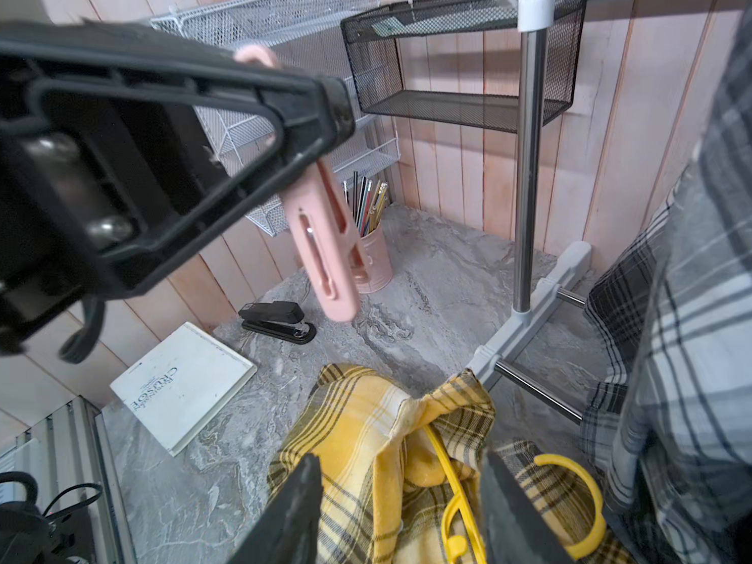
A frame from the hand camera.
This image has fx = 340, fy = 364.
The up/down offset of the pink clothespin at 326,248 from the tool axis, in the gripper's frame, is 5 centimeters up.
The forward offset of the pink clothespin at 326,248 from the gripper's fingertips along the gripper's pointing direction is 4 centimeters.
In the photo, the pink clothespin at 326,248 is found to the left of the gripper.
